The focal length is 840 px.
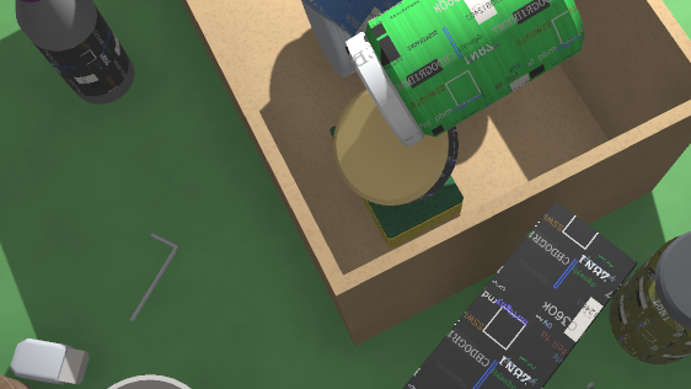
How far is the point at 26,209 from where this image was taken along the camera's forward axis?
0.68m

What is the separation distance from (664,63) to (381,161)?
0.20 metres

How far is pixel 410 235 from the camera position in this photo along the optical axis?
633mm

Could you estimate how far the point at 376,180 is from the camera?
0.59m

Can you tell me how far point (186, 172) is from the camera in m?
0.68

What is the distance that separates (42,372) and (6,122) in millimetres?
211

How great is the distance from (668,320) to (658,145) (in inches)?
4.26

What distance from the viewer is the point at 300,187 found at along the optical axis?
2.174ft

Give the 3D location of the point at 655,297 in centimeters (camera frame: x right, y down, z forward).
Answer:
(19.0, 6.3, 50.3)

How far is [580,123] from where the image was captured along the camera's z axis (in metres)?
0.66

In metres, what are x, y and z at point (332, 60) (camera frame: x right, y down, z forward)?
(-0.010, -0.105, 0.670)

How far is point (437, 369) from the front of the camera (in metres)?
0.42

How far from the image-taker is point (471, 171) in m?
0.66
